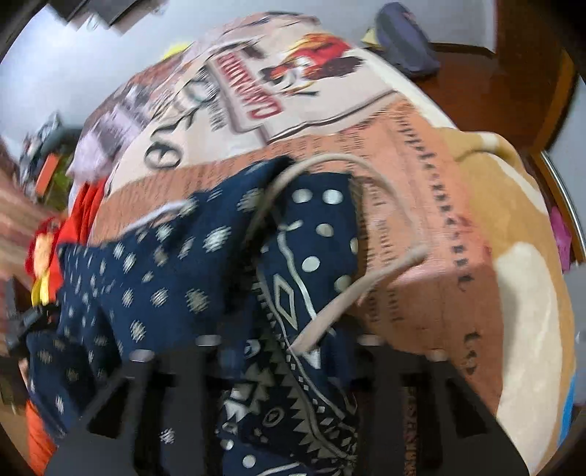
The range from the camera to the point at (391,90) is 171 mm.
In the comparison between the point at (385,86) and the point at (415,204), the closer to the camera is the point at (415,204).
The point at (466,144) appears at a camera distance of 106 mm.
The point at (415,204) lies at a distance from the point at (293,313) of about 89 mm.
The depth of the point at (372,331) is 103 mm.
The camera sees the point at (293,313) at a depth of 95 mm.
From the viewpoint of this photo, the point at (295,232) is 104 mm away.
